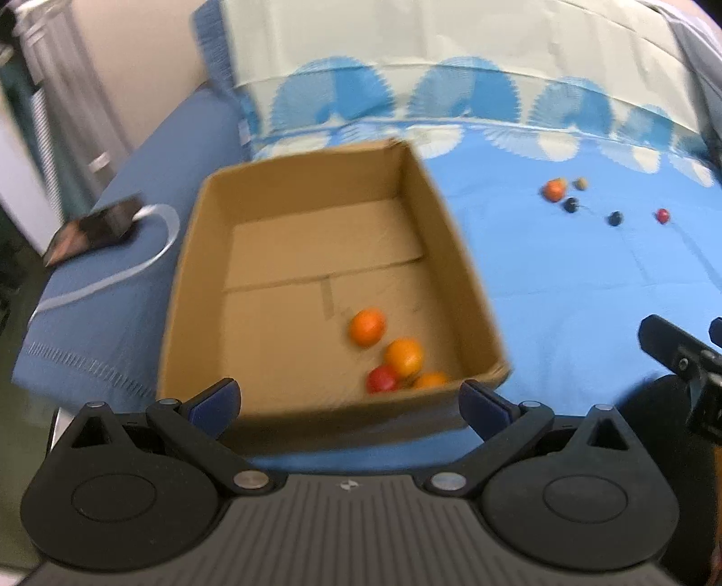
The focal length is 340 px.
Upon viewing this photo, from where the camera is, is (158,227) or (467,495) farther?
(158,227)

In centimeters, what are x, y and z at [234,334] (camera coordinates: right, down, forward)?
(-14.3, 4.1, 38.8)

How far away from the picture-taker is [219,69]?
0.556 m

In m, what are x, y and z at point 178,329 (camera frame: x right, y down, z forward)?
(-0.166, 0.028, 0.292)

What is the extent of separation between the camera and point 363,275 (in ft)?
1.391

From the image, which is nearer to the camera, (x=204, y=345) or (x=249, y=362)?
(x=204, y=345)

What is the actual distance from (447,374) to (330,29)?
66.7 cm

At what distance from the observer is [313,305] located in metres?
0.405

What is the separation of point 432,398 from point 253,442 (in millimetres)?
168

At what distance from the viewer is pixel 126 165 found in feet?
1.431

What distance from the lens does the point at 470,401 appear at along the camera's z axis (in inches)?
4.89

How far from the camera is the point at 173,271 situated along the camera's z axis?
35.6 centimetres

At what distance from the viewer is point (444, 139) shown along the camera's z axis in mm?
621

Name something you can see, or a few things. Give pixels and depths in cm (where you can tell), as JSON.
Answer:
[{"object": "white cable", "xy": [135, 266]}, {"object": "phone", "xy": [92, 225], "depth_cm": 32.2}, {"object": "open cardboard box", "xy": [198, 279], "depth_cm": 35.3}, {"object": "fan-pattern cover", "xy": [451, 90], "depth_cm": 60.2}]

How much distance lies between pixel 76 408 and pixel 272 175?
38.2 centimetres

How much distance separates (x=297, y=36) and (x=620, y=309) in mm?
758

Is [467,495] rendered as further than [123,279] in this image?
No

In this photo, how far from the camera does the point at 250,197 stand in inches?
18.18
